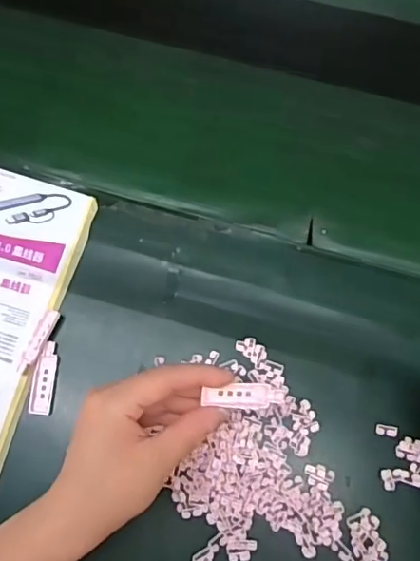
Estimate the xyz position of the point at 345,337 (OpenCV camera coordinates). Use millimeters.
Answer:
(104, 43, 426)

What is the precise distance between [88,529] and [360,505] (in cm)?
20.0

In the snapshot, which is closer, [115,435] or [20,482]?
[115,435]

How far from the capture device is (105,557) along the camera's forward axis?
38.9 cm

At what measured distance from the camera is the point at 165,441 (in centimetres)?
33.4

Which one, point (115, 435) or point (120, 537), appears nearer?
point (115, 435)

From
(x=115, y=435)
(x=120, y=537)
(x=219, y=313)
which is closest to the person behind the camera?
(x=115, y=435)

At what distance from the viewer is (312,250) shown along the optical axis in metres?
0.44

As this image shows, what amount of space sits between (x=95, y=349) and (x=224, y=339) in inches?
4.06

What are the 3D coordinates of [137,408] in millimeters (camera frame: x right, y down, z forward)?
(-44, 76, 328)

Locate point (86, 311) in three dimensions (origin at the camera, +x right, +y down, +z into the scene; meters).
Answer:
(-0.100, 0.025, 0.437)

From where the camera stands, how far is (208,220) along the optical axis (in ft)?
1.50

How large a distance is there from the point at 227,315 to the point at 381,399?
0.435ft

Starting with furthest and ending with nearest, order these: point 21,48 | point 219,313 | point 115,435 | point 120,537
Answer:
point 21,48
point 219,313
point 120,537
point 115,435

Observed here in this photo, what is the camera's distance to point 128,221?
45.2cm

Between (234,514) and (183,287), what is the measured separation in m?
0.17

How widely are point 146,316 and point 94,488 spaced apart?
15.3 centimetres

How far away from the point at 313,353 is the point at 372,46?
431mm

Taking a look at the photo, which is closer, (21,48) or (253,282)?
(253,282)

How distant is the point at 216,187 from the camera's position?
0.55 metres

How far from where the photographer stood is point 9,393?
420 mm

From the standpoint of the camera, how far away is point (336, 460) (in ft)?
1.36

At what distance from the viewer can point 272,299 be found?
0.44 meters
